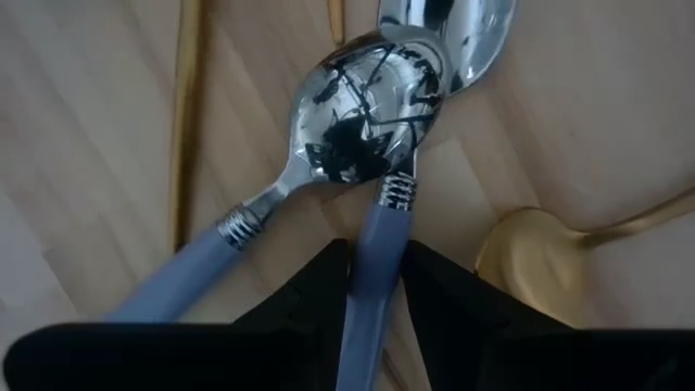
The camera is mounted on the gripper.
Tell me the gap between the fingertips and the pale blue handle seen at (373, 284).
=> 1 centimeter.
